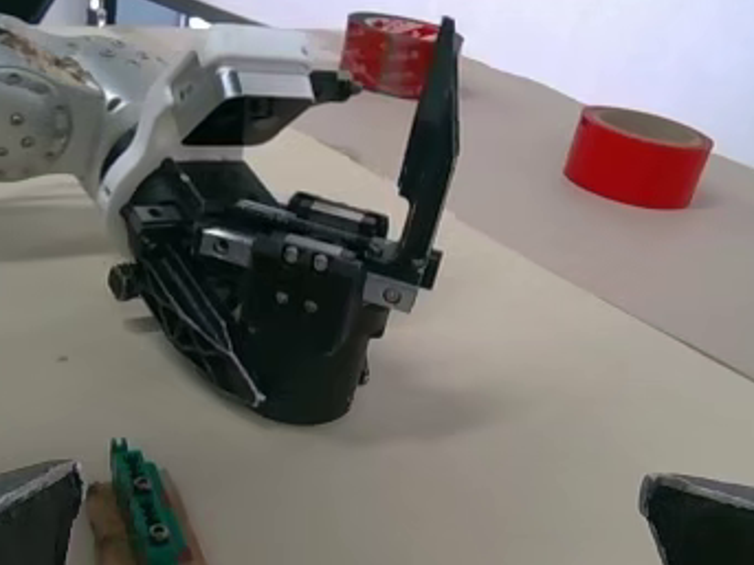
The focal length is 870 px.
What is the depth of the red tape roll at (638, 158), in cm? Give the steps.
Real span ≈ 9.0 cm
Opposite edges: (574, 137), (697, 178)
Apparent span = √((697 - 574)² + (178 - 137)²) = 130 px
Depth = focal length · real span / apparent span = 870 · 9.0 / 130 = 60.2 cm
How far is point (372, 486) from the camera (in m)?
0.285
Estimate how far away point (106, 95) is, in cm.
35.8
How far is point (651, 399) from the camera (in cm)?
36.8
